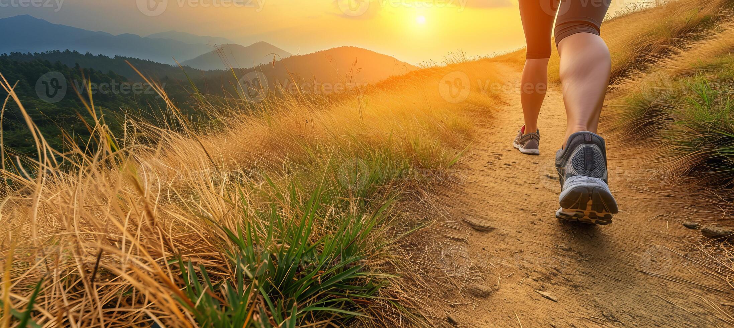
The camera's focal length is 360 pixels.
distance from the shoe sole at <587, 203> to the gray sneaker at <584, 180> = 4 centimetres
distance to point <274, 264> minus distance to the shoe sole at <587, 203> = -15 centimetres
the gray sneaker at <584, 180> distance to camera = 64 centimetres
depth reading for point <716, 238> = 68 centimetres
